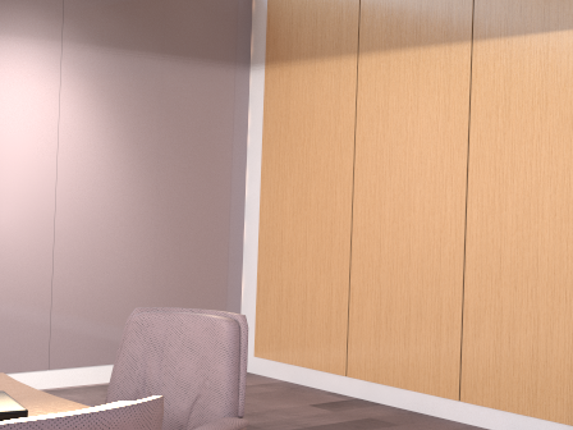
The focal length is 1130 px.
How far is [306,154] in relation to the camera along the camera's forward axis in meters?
8.25

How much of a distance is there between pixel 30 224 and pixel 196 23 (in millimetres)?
1940

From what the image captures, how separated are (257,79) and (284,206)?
3.41 feet

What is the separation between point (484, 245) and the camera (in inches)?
270

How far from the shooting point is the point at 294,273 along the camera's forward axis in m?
8.34

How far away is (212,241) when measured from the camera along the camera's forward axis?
343 inches

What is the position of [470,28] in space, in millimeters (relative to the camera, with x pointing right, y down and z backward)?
(1141, -1161, -6968)

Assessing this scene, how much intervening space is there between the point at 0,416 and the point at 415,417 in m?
4.29

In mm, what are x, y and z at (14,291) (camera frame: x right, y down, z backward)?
(-1778, 498, -7776)

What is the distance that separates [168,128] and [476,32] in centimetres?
257

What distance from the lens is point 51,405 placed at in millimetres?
3452

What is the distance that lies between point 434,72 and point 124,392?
3.73 metres

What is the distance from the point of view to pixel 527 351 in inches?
259

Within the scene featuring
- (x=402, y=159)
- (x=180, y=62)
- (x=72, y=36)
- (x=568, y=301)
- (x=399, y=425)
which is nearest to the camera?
(x=568, y=301)

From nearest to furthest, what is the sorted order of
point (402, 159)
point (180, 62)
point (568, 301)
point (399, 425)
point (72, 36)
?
1. point (568, 301)
2. point (399, 425)
3. point (402, 159)
4. point (72, 36)
5. point (180, 62)

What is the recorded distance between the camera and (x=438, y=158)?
7.18 metres

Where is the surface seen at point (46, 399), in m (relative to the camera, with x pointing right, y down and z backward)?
(-0.71, 0.55, -3.53)

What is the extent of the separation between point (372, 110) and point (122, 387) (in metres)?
3.92

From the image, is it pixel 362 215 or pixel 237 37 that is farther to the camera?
pixel 237 37

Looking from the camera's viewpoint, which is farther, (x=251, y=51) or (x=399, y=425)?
(x=251, y=51)

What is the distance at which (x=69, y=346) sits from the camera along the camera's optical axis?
8.03 m

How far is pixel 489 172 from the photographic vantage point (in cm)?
683

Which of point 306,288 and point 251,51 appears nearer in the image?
point 306,288
